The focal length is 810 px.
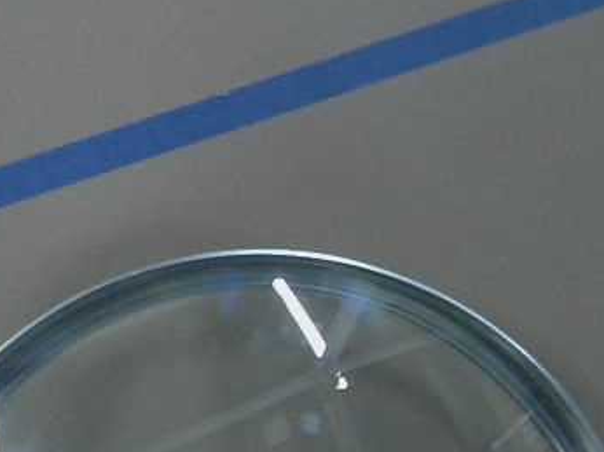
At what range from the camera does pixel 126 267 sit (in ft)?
0.654

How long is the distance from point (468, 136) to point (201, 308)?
8.2 cm

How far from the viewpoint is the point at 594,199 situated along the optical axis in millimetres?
218

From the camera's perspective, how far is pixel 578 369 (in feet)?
0.701

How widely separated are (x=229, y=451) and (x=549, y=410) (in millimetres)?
79

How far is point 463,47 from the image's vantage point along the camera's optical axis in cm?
21.7

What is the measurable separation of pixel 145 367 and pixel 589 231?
11.9cm

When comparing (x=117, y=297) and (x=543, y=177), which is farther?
(x=543, y=177)

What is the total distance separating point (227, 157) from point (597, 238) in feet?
0.322

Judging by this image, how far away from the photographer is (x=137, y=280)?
19.5cm

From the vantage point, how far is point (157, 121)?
20.3 centimetres

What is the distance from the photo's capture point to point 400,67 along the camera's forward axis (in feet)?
0.703

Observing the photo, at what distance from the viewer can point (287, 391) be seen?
7.94 inches

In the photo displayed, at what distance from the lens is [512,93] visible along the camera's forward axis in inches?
8.58

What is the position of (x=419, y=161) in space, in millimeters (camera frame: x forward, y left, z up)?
(213, -30, 17)

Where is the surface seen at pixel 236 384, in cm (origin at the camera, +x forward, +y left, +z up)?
(20.0, 1.6, -3.9)

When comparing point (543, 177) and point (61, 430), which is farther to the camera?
point (543, 177)

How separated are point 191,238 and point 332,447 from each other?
0.205ft

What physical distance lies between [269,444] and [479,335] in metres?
0.058

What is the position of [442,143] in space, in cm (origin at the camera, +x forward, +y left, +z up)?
(21.4, -3.6, 2.1)
